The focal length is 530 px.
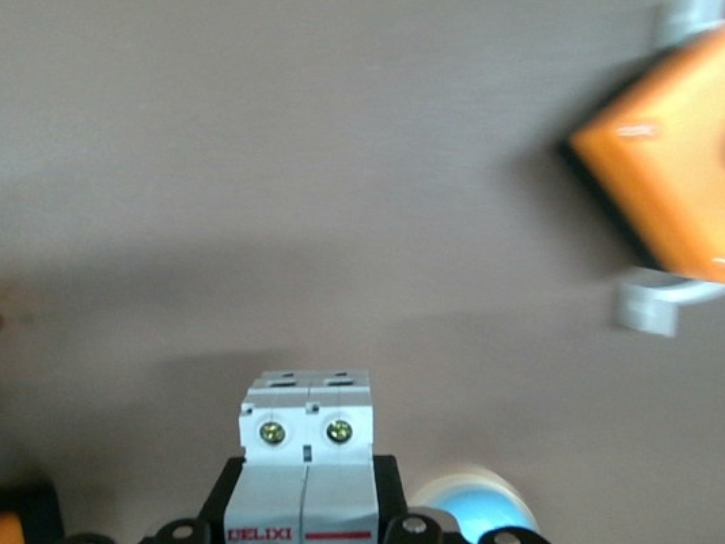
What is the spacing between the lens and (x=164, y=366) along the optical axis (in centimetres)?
25.9

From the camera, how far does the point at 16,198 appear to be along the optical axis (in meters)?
0.25

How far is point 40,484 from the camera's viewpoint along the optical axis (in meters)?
0.27

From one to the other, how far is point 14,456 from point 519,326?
26.9 centimetres

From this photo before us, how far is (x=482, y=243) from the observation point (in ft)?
0.84

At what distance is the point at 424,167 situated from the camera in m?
0.25

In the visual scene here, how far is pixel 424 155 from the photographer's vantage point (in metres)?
0.25

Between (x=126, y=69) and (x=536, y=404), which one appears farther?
(x=536, y=404)

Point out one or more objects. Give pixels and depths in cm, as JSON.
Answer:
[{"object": "breaker", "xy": [307, 480], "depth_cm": 13.4}]

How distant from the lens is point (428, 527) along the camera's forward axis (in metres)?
0.11

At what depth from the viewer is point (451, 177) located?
253 millimetres

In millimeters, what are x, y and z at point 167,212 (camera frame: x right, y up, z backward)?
(-94, 29, -250)

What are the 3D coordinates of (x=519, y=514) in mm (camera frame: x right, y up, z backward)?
(76, -118, -252)

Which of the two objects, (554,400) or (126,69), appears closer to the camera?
(126,69)

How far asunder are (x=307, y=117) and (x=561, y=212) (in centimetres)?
12.9

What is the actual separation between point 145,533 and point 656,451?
0.27 metres

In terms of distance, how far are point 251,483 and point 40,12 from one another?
23.4 cm

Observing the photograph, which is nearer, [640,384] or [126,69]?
[126,69]
